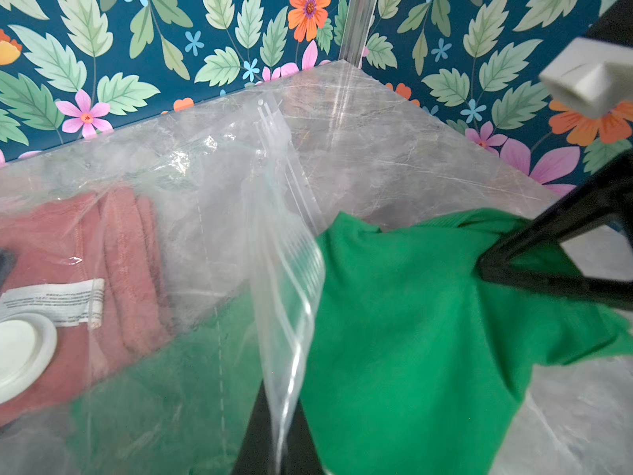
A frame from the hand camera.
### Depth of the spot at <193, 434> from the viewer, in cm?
16.2

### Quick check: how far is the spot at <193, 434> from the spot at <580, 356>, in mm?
223

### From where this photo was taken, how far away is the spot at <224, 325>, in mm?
201

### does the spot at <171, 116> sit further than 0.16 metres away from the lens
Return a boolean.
true

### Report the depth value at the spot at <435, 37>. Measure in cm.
42.8

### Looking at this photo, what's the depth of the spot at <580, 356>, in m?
0.154

